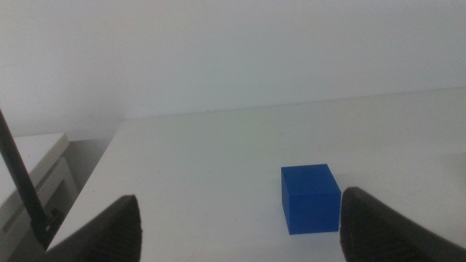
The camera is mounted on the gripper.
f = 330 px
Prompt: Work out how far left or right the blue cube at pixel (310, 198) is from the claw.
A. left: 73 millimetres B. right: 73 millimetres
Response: B.

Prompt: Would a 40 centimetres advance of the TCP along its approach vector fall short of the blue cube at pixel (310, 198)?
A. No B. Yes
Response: A.

